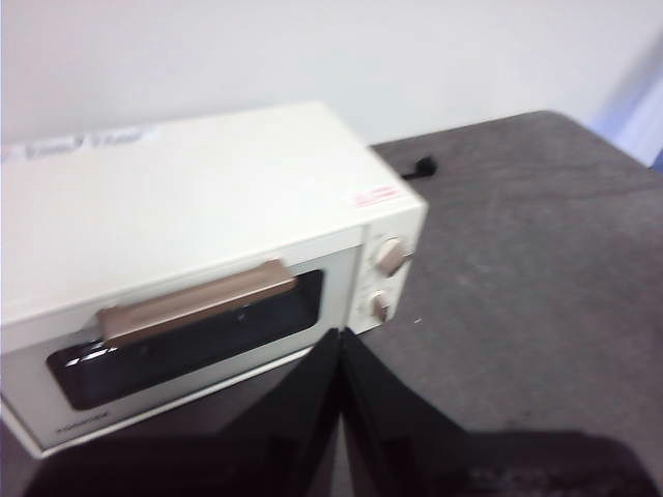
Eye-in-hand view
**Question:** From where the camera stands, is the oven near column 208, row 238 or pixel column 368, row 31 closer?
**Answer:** oven near column 208, row 238

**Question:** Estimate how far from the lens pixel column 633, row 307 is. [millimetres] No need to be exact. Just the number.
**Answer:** 648

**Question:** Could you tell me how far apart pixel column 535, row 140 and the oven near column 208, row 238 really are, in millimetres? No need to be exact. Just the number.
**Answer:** 813

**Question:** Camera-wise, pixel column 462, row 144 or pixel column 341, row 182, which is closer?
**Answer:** pixel column 341, row 182

